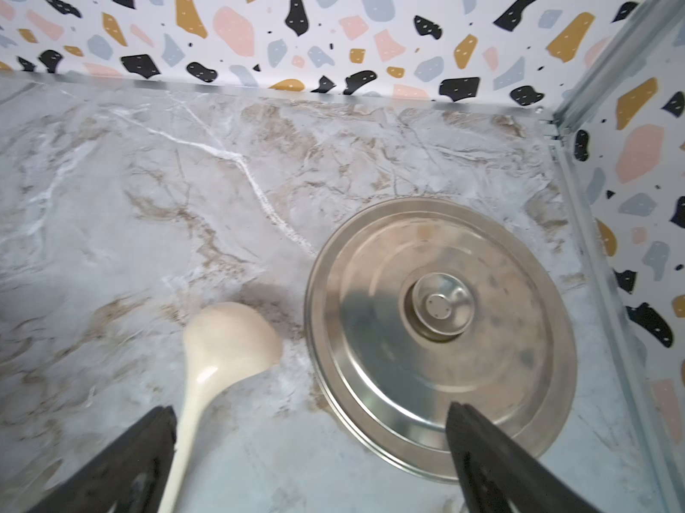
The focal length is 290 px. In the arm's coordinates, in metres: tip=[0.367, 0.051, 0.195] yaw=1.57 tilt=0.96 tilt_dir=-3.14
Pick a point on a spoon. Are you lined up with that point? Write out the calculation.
Spoon: pixel (232, 337)
Going straight down, the gripper lands at: (316, 421)
Gap right in the picture ≈ -0.064 m
Gap up in the picture ≈ 0.051 m
Picture right, in the arm's axes = (cos(yaw), sin(yaw)) = (cos(1.57), sin(1.57)) = (0.001, 1.000)
Picture up, in the arm's axes = (-sin(yaw), cos(yaw)) = (-1.000, 0.001)
Move = gap right * picture right + gap up * picture up = -0.064 * (0.001, 1.000) + 0.051 * (-1.000, 0.001) = (-0.051, -0.064) m
New position = tip + move = (0.367, 0.051) + (-0.051, -0.064) = (0.316, -0.013) m
Distance to move = sqrt((-0.051)^2 + (-0.064)^2) = 0.082 m
Lined up (within 0.02 m)? 0.082 >= 0.02, so no
